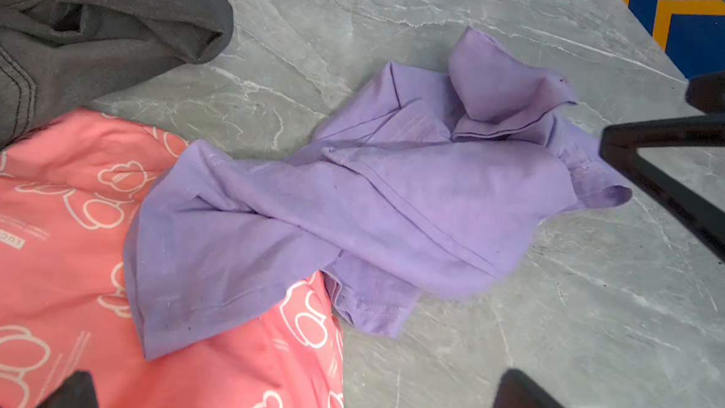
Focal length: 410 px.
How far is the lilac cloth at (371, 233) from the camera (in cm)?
32.9
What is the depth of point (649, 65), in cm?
51.9
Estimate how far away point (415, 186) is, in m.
0.32
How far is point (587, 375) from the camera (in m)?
0.34
